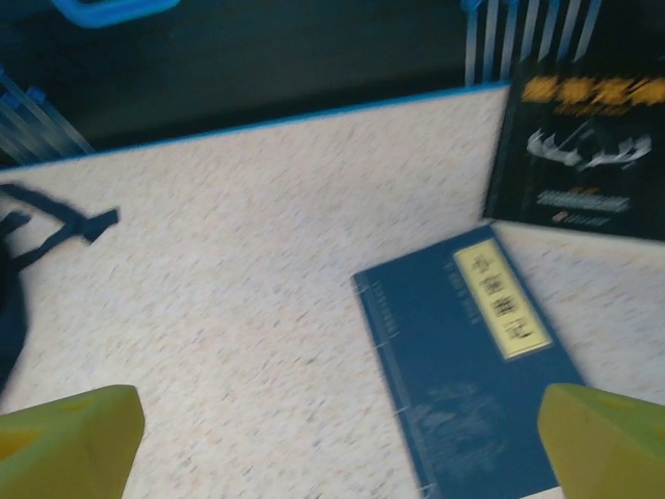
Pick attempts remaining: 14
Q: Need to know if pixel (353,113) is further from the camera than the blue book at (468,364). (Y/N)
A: Y
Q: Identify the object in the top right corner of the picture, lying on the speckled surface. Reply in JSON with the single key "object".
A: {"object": "black book"}
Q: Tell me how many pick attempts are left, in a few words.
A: 14 pick attempts
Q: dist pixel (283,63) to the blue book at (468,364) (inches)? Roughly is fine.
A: 14 inches
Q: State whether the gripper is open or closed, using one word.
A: Open
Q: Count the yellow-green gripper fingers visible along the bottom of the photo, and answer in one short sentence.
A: There are two yellow-green gripper fingers visible.
